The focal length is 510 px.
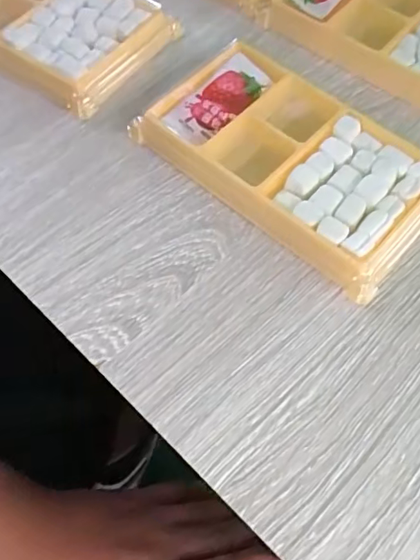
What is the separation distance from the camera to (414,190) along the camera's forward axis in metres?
0.216

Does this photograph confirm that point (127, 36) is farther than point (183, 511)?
No

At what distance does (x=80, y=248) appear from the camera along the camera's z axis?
0.230 m

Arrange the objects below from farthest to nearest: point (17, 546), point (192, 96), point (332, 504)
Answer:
point (17, 546) > point (192, 96) > point (332, 504)

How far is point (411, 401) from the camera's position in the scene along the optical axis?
0.610 ft

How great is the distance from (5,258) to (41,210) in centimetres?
2.8

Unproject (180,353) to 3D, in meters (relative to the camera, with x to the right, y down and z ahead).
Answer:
(-0.011, 0.029, 0.203)

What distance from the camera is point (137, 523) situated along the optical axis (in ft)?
0.982

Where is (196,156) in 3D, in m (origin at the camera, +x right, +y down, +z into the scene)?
(-0.005, -0.055, 0.228)

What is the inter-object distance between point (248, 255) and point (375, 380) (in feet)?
0.244

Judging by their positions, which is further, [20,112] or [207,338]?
[20,112]

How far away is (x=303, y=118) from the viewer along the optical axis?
9.62 inches

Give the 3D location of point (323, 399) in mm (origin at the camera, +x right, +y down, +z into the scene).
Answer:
(43, 45, 189)

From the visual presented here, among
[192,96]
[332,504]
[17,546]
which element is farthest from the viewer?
[17,546]

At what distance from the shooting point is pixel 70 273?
222 millimetres

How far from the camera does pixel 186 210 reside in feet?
0.766

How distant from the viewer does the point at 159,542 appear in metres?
0.293

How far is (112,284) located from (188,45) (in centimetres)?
15.0

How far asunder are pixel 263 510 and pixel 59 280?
0.402 ft

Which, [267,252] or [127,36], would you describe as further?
[127,36]

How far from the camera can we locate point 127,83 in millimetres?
270

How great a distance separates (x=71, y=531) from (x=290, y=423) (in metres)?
0.167

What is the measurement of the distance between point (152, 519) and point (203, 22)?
0.289 meters
